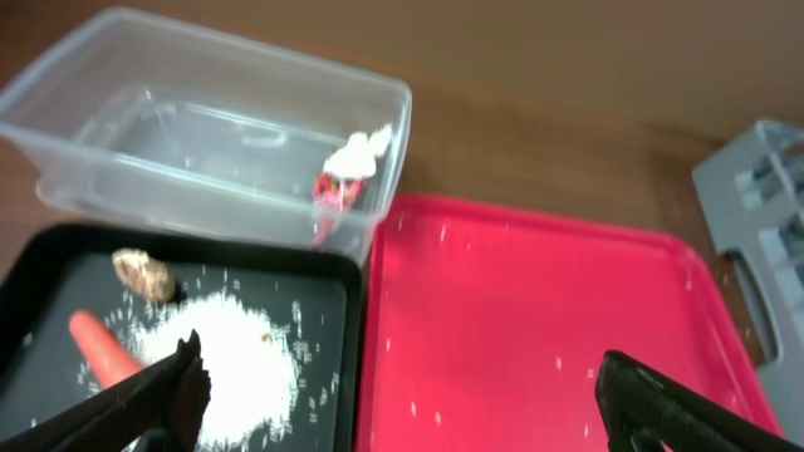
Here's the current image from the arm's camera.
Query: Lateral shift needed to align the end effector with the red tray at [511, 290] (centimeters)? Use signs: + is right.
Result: +11.5
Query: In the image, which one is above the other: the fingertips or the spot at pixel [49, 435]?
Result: the fingertips
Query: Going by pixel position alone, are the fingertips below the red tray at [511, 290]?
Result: yes
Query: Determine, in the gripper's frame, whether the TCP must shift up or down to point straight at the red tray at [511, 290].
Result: down
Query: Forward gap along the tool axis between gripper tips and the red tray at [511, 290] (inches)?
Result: 11.2
